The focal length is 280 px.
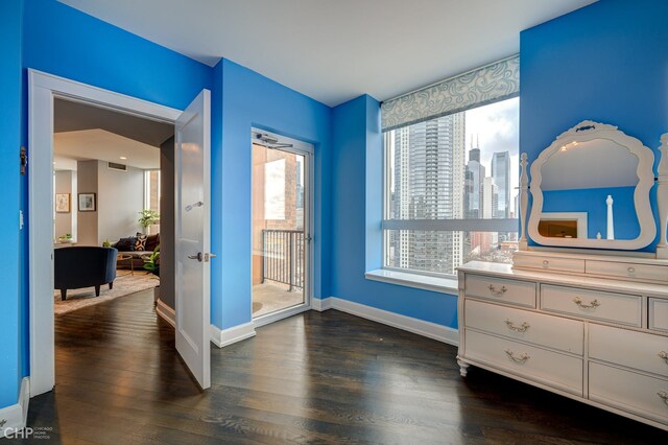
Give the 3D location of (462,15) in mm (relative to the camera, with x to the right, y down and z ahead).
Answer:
(892, -1434, 1947)

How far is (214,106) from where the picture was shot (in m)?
2.59

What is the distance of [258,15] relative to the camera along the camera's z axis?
1974 mm

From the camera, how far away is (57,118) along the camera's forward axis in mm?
3217

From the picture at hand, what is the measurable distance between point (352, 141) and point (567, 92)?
198cm

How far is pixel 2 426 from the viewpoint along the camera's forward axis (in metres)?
1.42

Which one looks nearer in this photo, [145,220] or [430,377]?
[430,377]

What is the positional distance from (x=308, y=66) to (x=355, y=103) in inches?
33.2

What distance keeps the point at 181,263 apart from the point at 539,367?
8.61 feet

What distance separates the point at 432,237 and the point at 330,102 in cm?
201

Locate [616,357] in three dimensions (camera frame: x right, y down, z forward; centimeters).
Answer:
(147, 70, 147)

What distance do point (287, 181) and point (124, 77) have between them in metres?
1.73

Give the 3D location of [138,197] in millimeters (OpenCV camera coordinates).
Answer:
(-5224, -655, 7508)

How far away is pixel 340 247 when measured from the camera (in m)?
3.51

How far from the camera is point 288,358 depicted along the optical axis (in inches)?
89.1

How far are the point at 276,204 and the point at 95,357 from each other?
2.08 metres

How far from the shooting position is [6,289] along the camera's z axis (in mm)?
1443

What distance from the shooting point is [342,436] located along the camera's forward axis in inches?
57.1

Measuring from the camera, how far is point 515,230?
7.92 ft

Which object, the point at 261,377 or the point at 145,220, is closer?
the point at 261,377

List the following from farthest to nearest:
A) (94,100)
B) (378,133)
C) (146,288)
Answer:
(146,288) > (378,133) > (94,100)

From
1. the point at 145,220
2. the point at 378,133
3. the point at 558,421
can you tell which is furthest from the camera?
the point at 145,220
